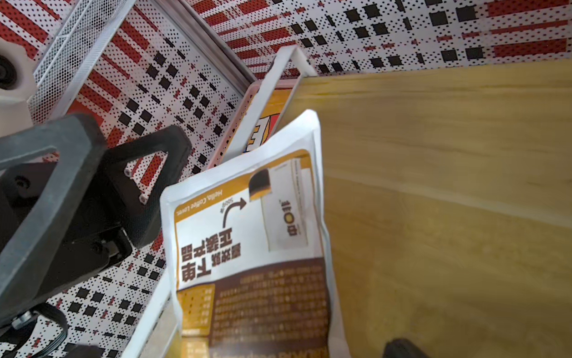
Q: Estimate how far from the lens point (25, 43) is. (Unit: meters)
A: 0.45 m
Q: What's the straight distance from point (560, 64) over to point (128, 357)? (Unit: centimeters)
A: 22 cm
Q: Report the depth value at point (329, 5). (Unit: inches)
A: 19 in
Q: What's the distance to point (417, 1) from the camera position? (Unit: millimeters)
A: 435 mm
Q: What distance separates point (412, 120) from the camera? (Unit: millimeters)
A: 152 mm
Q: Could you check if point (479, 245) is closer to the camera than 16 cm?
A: yes
